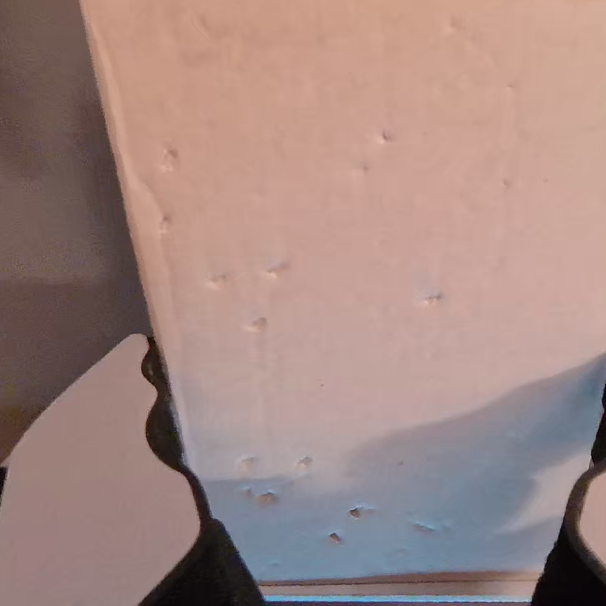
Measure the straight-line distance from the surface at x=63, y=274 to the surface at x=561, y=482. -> 175 millimeters
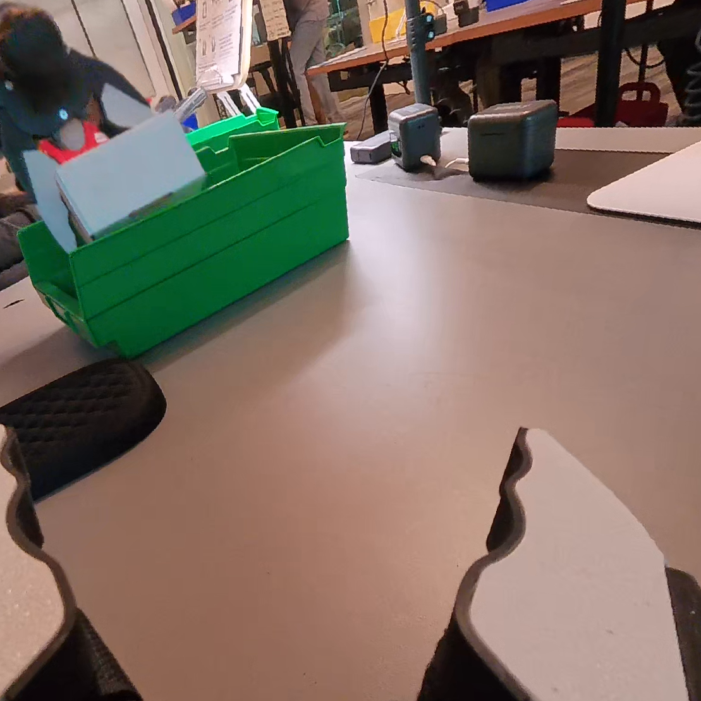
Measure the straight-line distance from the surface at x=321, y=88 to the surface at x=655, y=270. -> 4125 millimeters
